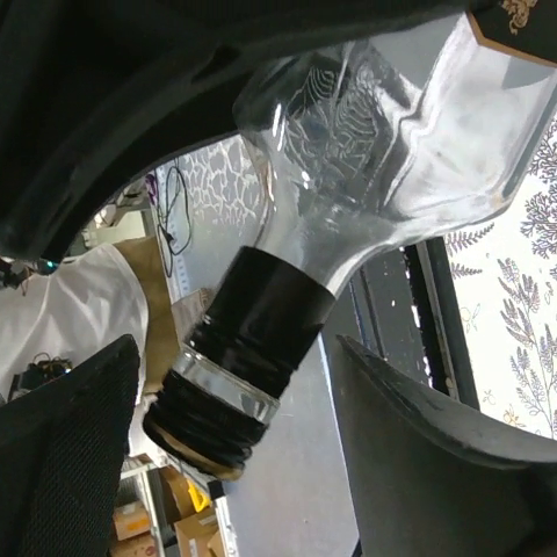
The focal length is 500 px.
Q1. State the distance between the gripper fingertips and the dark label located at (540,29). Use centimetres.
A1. 10.5 cm

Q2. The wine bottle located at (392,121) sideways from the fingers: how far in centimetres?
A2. 3.5 cm right

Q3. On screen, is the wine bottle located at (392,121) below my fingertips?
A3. no

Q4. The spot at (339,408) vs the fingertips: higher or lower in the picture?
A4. lower

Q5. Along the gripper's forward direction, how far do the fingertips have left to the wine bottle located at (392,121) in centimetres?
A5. 1.8 cm

